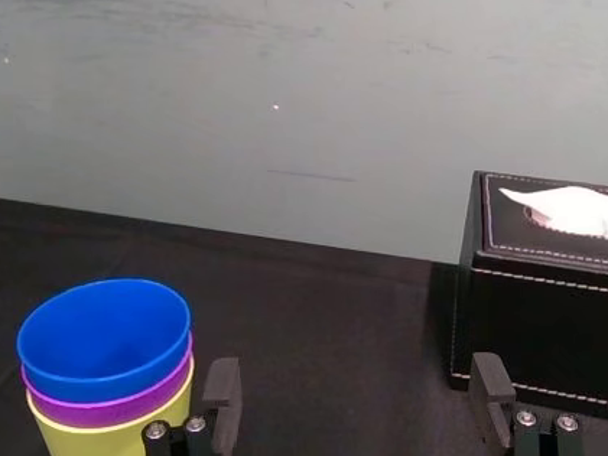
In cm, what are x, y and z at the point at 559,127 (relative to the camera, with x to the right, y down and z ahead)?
(29.7, -11.7, 64.4)

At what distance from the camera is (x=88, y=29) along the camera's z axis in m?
0.74

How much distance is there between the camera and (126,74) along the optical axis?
0.76m

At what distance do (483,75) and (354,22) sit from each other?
0.16 metres

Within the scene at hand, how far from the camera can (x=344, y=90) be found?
689 mm

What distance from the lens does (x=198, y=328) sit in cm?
39.1

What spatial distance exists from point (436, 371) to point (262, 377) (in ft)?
0.36

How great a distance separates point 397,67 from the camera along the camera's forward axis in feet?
2.17

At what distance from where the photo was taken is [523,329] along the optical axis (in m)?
0.32

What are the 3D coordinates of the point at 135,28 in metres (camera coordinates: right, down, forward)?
(-0.218, -0.259, 0.722)

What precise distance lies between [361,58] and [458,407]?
0.45 meters

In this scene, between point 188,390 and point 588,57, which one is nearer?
point 188,390

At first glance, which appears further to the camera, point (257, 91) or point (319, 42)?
point (257, 91)

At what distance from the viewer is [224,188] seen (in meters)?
0.79

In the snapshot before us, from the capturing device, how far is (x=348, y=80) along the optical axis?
2.239 ft

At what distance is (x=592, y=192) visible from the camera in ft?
1.15

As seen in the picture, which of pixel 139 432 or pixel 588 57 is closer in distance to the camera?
pixel 139 432

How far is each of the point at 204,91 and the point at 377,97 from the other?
22.7cm

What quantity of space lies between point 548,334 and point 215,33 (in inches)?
21.55

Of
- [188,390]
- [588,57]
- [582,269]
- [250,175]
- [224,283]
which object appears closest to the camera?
[188,390]

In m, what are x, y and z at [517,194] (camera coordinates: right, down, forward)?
(0.138, -0.022, 0.361)

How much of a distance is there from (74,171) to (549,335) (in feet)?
2.39

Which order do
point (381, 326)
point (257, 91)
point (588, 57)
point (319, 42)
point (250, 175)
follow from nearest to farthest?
point (381, 326) → point (588, 57) → point (319, 42) → point (257, 91) → point (250, 175)
